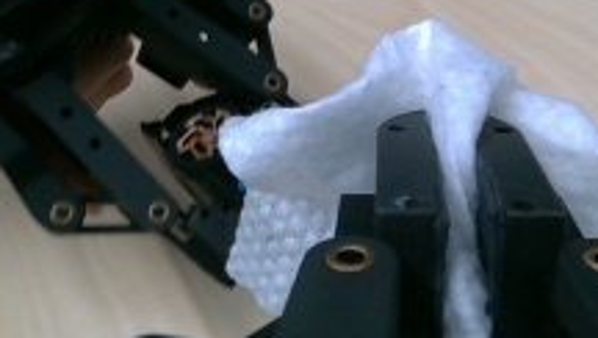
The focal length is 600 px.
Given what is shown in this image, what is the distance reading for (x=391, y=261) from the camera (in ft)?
0.223

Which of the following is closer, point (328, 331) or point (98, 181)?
point (328, 331)

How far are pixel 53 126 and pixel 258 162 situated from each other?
73 mm

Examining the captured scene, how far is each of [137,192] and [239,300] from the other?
0.210 feet

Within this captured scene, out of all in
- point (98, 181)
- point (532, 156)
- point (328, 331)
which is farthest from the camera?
point (98, 181)

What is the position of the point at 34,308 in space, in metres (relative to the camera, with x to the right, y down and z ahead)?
(-0.092, 0.048, 0.231)

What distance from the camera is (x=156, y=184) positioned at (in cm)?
16.1

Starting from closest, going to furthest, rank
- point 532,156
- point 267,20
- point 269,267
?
1. point 532,156
2. point 269,267
3. point 267,20

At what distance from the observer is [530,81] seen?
228mm

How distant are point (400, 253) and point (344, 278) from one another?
1.1cm

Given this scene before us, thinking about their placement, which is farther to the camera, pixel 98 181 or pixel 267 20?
pixel 267 20

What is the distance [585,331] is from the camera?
58 millimetres

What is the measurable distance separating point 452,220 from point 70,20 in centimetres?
11.1

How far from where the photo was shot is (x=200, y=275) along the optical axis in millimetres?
218

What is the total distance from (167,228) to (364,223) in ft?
0.295

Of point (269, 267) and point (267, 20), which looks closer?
point (269, 267)

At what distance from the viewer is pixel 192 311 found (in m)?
0.210

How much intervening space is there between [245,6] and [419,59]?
79 mm

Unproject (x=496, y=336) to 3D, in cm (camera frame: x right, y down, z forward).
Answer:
(2.6, 2.2, 7.8)

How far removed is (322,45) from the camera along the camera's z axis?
0.921 feet

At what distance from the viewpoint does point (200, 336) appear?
0.664 feet

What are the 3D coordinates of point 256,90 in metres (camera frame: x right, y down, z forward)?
(-0.012, -0.023, 0.174)

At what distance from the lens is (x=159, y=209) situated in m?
0.163
